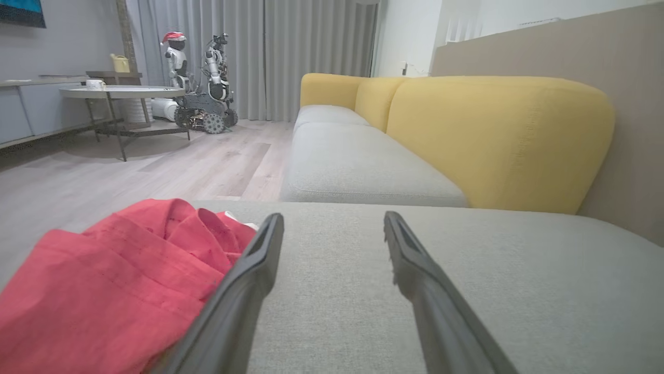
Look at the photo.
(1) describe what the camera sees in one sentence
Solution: A gripper is over a grey sofa seat with a crumpled red cloth on the left, and the room beyond has more sofa seating with a yellow back, a round table and some robots by grey curtains.
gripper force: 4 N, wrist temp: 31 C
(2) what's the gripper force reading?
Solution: 4 N
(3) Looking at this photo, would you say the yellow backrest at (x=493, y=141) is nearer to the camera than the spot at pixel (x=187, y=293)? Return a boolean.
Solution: False
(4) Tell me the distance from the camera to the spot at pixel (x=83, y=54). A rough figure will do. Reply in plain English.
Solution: The depth is 2235 mm.
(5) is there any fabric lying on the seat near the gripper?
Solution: Yes, there's a piece of red fabric on the left.
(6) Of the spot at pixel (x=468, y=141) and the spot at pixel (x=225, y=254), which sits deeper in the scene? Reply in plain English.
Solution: The spot at pixel (x=468, y=141) sits farther back.
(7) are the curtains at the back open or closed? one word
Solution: Closed
